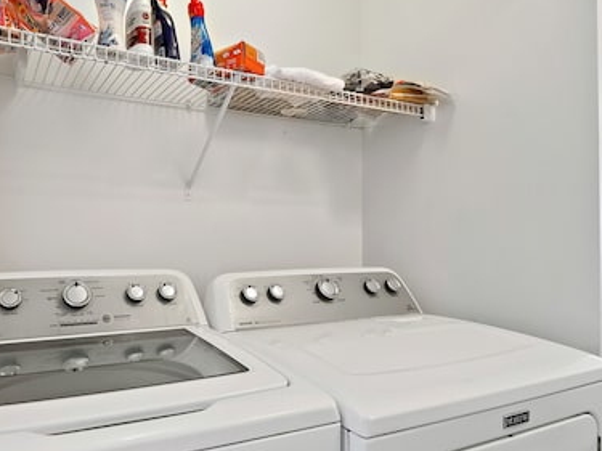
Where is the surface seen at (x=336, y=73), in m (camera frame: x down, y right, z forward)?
(-0.71, 0.14, 2.25)

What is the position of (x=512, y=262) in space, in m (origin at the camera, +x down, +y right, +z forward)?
(0.14, 0.70, 1.67)

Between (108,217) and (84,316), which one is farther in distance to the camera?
(108,217)

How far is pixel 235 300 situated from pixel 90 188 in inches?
26.0

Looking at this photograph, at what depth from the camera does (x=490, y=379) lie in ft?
3.53

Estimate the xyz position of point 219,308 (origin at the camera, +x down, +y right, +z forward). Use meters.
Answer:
(0.28, -0.28, 1.42)

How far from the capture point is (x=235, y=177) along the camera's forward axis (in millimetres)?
1857

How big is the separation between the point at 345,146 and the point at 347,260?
1.78 ft

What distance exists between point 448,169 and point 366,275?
20.4 inches

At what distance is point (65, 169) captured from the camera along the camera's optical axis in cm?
144

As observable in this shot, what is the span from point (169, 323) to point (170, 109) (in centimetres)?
85

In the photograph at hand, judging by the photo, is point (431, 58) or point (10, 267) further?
point (431, 58)

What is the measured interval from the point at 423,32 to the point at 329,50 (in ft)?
1.34

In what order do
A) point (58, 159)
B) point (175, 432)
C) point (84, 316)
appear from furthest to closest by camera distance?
1. point (58, 159)
2. point (84, 316)
3. point (175, 432)

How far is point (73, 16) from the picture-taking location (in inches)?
45.2

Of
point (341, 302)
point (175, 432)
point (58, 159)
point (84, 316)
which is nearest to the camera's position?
point (175, 432)

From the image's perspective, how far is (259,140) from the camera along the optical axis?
1.94 m

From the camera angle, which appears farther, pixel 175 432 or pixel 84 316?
pixel 84 316

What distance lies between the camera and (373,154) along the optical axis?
222 centimetres

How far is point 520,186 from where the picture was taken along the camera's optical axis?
1.67m

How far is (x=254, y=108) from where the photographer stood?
6.07 ft

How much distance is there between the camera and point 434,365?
3.72 ft

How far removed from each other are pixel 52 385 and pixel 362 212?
168 cm
